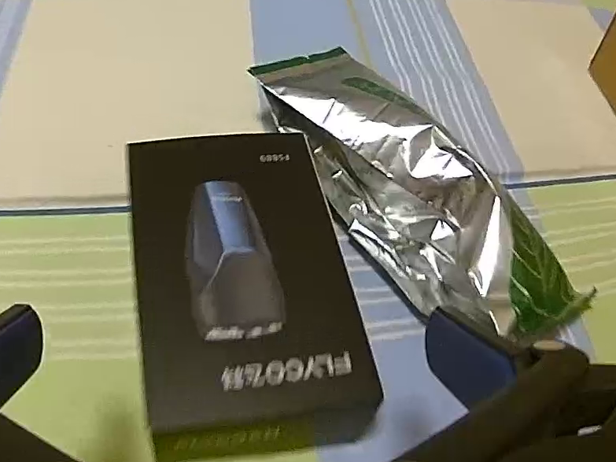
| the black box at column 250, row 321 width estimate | 7.6 cm |
